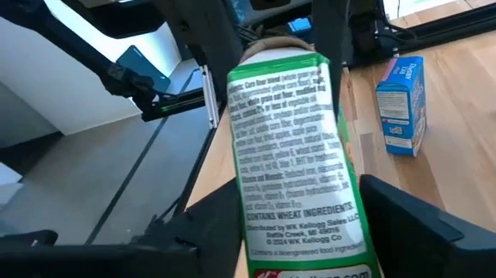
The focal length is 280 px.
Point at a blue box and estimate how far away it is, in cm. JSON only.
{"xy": [400, 89], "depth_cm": 33.4}
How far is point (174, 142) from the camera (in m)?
2.435
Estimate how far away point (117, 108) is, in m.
3.254
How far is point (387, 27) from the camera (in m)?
0.616
